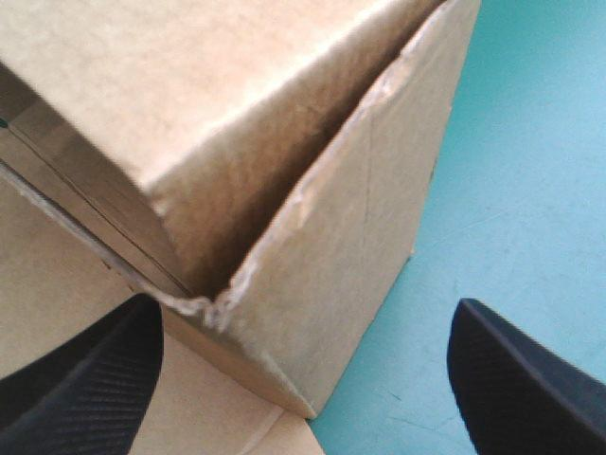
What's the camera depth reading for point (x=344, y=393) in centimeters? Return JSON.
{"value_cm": 23.1}
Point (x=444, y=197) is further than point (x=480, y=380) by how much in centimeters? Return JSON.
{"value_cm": 17.7}
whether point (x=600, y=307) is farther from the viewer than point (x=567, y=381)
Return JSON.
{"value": true}
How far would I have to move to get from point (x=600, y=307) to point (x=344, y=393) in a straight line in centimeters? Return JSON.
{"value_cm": 13.8}
